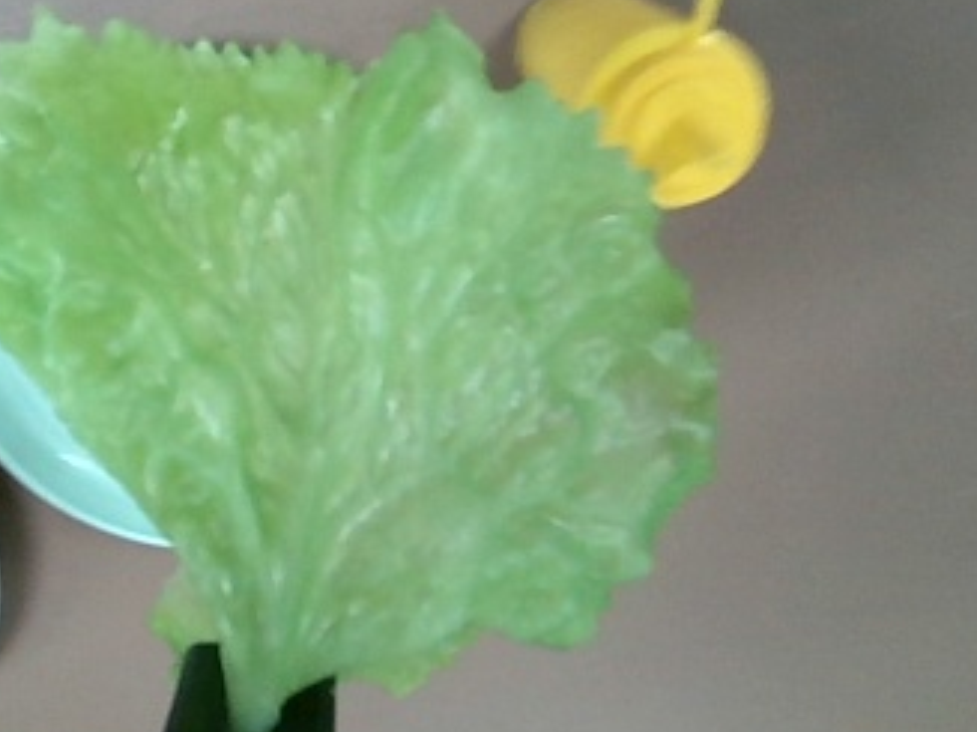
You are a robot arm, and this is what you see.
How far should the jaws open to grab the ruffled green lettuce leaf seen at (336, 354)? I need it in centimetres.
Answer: 8.3
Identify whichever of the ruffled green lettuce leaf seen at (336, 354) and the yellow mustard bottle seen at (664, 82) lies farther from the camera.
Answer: yellow mustard bottle
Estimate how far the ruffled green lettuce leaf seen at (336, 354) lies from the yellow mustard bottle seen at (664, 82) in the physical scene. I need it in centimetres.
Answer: 16.6
